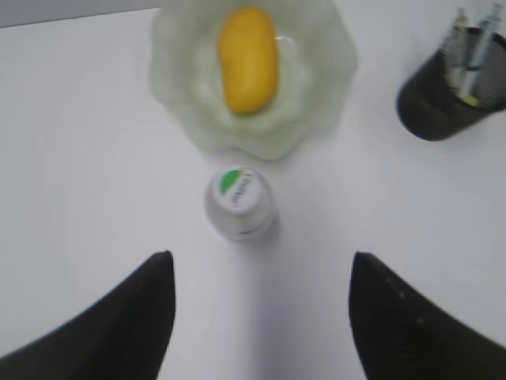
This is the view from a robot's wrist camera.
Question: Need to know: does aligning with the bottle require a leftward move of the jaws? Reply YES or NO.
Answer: YES

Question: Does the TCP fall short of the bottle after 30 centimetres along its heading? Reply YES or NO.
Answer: NO

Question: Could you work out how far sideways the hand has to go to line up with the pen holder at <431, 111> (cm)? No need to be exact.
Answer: 18 centimetres right, roughly.

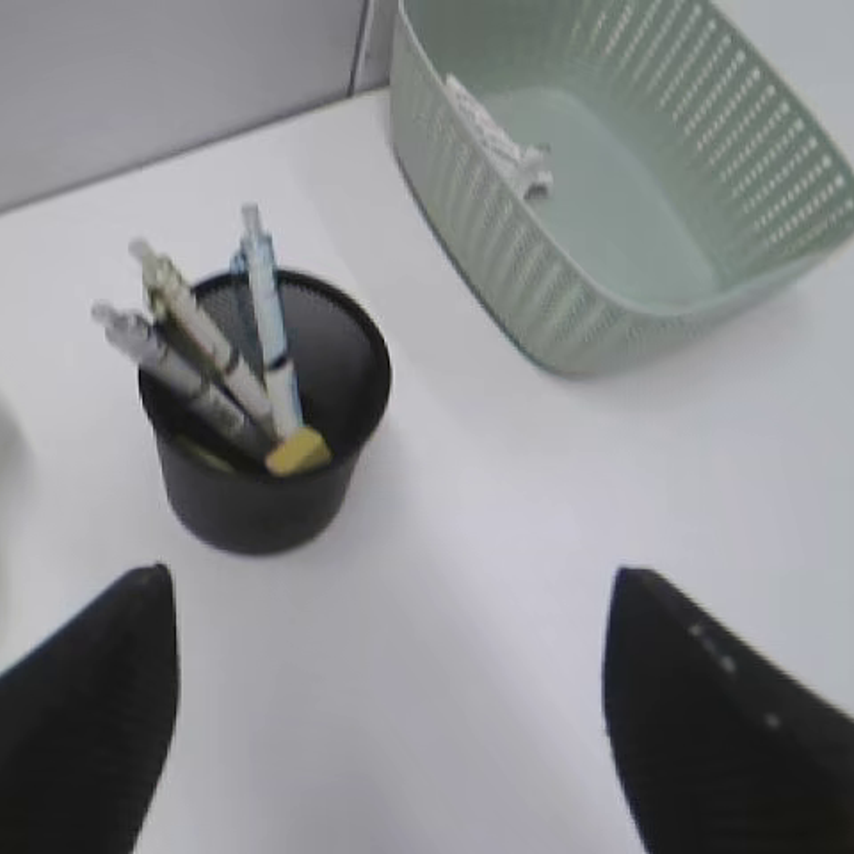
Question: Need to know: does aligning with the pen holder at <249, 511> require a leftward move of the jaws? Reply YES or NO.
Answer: YES

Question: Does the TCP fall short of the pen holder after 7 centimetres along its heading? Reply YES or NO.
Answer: YES

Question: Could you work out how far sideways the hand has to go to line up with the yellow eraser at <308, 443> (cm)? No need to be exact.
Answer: 3 centimetres left, roughly.

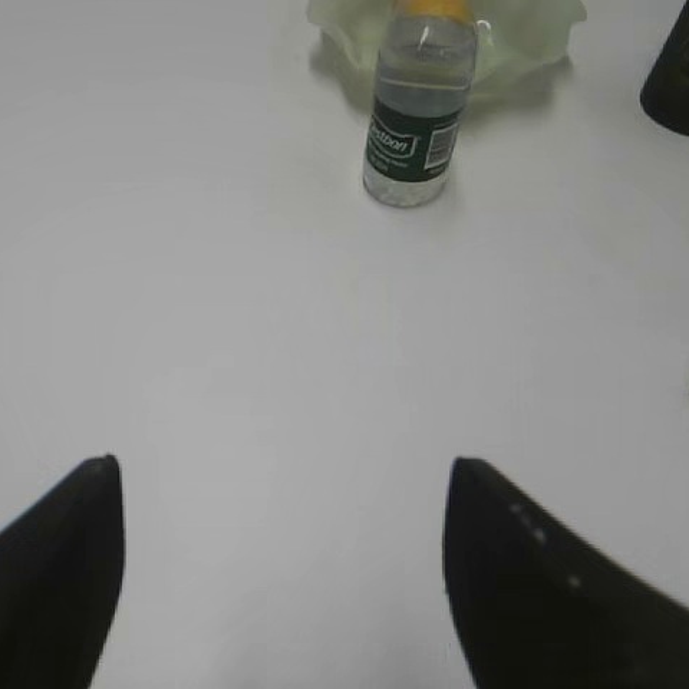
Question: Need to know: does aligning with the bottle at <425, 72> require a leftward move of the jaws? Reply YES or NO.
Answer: NO

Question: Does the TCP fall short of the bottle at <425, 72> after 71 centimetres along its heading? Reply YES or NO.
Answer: NO

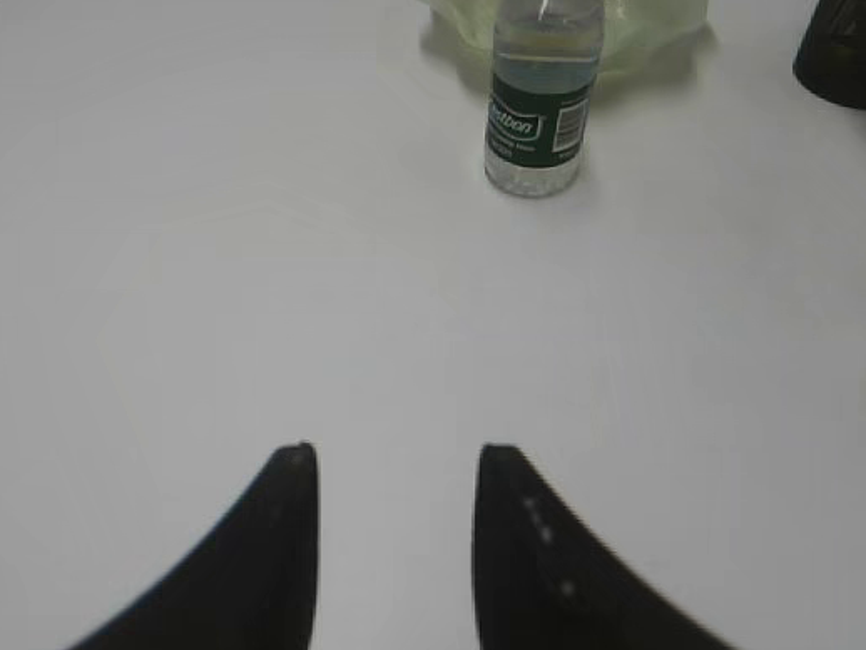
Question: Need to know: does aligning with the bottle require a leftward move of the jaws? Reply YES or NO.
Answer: NO

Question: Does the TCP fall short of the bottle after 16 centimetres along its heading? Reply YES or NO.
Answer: YES

